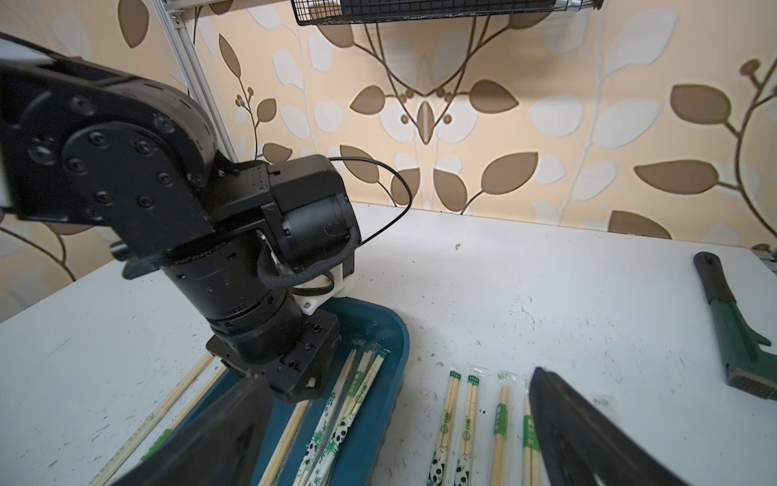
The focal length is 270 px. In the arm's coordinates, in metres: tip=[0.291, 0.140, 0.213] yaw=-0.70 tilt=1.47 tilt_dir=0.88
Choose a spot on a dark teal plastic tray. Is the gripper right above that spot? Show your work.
Dark teal plastic tray: pixel (368, 321)
Where the gripper would land: below the picture
Gap right in the picture ~ -0.049 m
Gap up in the picture ~ 0.172 m
Picture right, in the arm's axes = (cos(yaw), sin(yaw)) = (cos(-0.70), sin(-0.70)) = (0.765, -0.644)
Picture up, in the arm's axes = (-sin(yaw), cos(yaw)) = (0.644, 0.765)
Move = gap right * picture right + gap up * picture up = -0.049 * (0.765, -0.644) + 0.172 * (0.644, 0.765) = (0.073, 0.163) m
Target = tip + move = (0.291, 0.140) + (0.073, 0.163) = (0.364, 0.303) m
Length of the move = sqrt(0.073**2 + 0.163**2) = 0.179 m
Lined up (within 0.02 m)? 0.179 >= 0.02, so no
